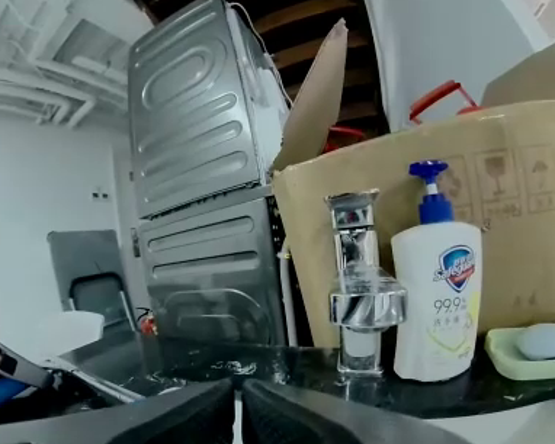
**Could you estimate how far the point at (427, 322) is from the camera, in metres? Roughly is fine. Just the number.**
0.17

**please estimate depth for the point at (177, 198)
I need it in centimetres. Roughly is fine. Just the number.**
65

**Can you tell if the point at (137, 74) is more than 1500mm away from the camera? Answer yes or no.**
No

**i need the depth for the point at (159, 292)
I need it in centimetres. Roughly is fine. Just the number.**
68

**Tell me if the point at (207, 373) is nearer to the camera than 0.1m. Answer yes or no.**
No

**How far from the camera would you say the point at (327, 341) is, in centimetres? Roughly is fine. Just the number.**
28

